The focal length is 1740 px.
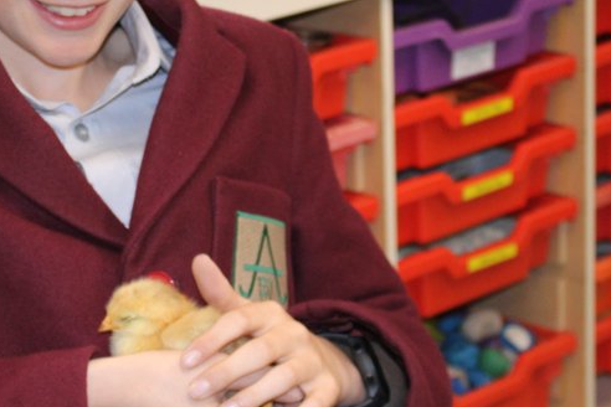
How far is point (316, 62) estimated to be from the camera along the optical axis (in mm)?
1884

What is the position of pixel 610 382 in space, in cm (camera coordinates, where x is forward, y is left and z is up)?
(262, -45, -27)

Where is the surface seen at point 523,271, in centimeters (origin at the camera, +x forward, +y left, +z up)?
(224, -28, -9)

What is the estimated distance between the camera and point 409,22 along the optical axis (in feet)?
6.87

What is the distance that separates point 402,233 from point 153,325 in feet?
3.40

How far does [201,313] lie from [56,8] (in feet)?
0.76

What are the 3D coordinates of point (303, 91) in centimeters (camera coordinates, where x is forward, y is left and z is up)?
(133, 0, 9)

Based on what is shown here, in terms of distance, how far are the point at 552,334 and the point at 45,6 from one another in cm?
130

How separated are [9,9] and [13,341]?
23 centimetres

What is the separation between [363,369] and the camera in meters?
1.23

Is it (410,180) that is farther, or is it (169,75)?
(410,180)

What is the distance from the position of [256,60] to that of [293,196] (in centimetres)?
11

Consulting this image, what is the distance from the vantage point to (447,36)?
6.66 feet

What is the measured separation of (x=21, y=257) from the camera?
1144mm

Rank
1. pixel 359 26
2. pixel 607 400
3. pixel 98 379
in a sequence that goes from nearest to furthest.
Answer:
pixel 98 379 < pixel 359 26 < pixel 607 400

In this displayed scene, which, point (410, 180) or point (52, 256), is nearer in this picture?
point (52, 256)

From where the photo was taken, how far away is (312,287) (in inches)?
50.7

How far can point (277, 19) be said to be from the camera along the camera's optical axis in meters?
1.87

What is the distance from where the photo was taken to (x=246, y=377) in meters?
1.09

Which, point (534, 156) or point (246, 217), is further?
point (534, 156)

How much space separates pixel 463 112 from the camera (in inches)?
81.7

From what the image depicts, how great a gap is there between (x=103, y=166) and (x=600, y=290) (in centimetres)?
130

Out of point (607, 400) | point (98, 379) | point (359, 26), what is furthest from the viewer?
point (607, 400)
